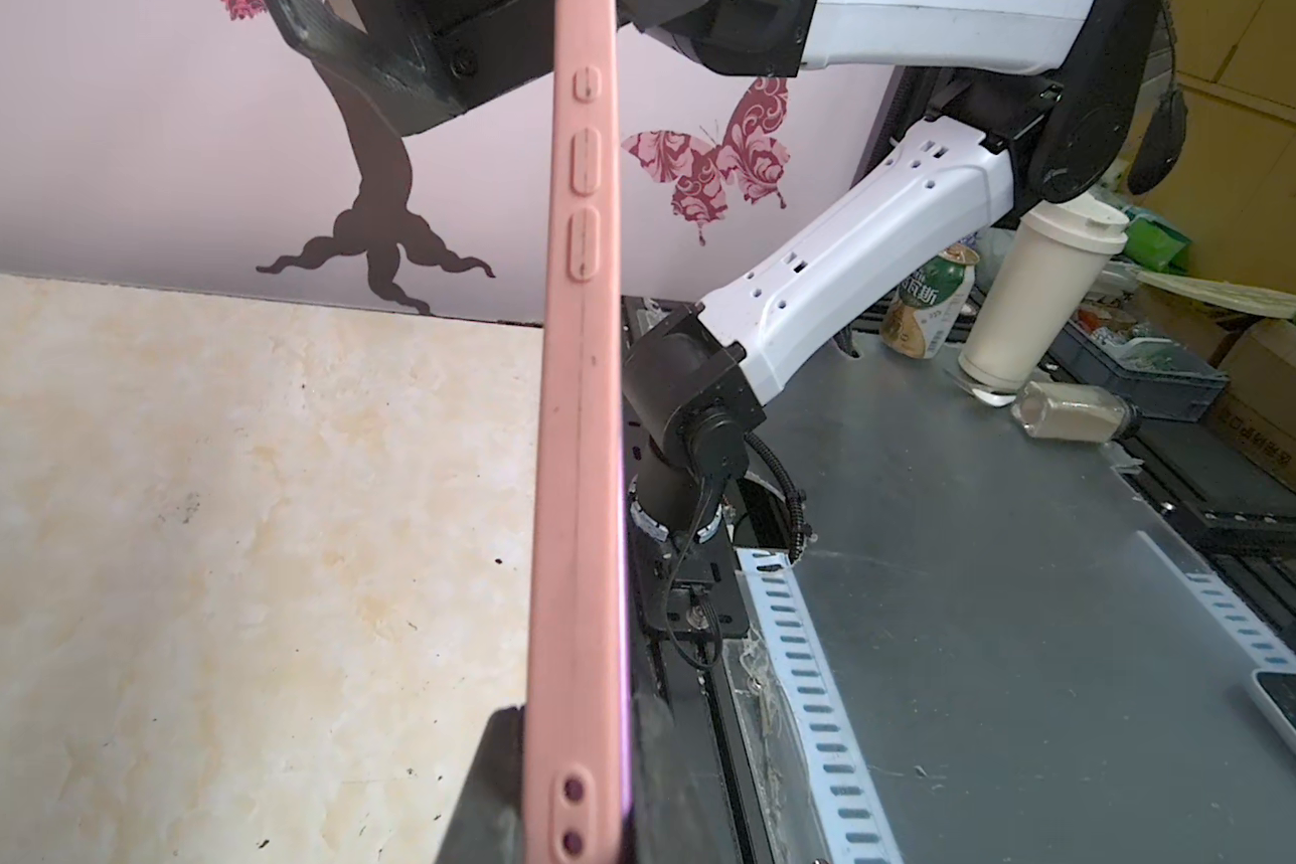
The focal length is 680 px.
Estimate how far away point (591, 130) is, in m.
0.102
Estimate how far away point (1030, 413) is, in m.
0.658
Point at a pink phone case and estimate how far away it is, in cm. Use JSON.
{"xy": [574, 699], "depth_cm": 7.3}
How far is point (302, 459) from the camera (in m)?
0.505
